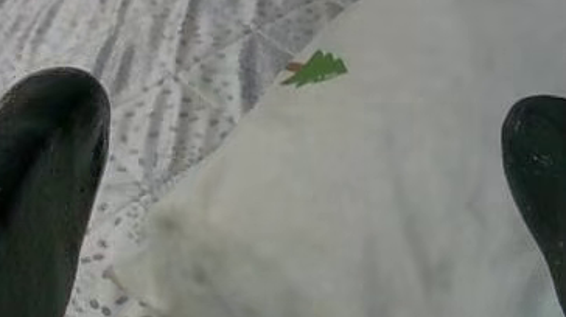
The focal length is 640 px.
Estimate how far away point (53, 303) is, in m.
0.083
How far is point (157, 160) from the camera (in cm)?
50.9
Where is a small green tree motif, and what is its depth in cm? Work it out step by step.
Position in the image: (321, 66)
Endpoints: (289, 77), (339, 59)
Apparent span = √((339 − 289)² + (77 − 59)²) = 53 px
Actual span ≈ 3.5 cm
Distance = focal length × actual span ÷ apparent span = 640 × 3.5 ÷ 53 = 42.3 cm
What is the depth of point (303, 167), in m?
0.342
